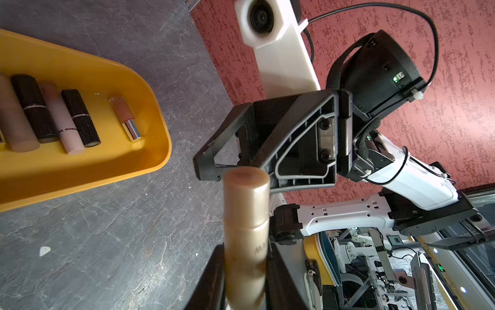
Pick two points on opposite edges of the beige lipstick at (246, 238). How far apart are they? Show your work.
Physical size ≈ 1.8 cm
Opposite edges: (223, 238), (268, 238)
Apparent size = 268 - 223 = 45 px
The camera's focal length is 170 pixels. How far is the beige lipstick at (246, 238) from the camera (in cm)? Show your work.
Depth = focal length * physical size / apparent size = 170 * 1.8 / 45 = 6.8 cm
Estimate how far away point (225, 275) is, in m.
0.075
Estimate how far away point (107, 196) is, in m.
0.256
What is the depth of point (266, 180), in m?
0.068
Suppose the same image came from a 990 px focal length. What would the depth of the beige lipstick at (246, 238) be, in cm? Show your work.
Depth = focal length * physical size / apparent size = 990 * 1.8 / 45 = 39.6 cm
